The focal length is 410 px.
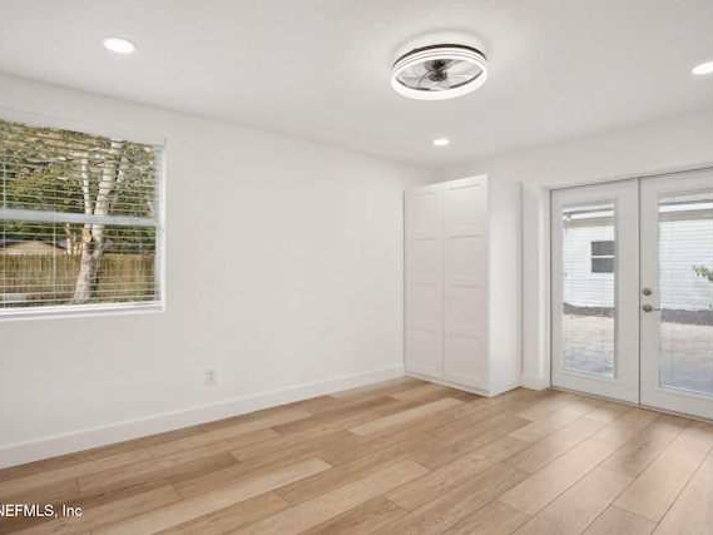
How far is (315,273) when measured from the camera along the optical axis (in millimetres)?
3990

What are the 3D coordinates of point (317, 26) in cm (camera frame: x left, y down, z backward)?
(20, -121, -208)

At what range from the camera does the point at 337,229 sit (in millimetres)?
4180

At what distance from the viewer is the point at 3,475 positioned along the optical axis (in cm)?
239

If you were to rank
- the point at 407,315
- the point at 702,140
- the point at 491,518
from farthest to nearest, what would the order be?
1. the point at 407,315
2. the point at 702,140
3. the point at 491,518

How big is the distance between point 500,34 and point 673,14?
0.77m

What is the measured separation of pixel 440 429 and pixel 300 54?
2.77 m

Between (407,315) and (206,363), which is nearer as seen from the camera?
(206,363)

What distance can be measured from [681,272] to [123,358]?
445cm

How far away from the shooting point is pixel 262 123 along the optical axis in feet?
11.3

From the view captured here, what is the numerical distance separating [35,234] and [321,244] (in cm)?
224

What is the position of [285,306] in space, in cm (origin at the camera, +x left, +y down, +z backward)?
(65, 36, -377)

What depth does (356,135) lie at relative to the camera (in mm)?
3822

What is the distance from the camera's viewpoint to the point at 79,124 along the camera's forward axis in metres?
2.80

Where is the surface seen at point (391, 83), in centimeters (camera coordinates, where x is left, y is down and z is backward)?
(-22, -116, -261)

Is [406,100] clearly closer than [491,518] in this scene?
No

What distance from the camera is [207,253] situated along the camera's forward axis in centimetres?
331

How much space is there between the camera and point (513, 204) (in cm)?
428

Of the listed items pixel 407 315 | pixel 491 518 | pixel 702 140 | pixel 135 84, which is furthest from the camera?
pixel 407 315

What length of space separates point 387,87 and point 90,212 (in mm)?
2257

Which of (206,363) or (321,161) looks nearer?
(206,363)

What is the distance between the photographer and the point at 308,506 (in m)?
2.13

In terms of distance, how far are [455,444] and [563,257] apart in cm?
235
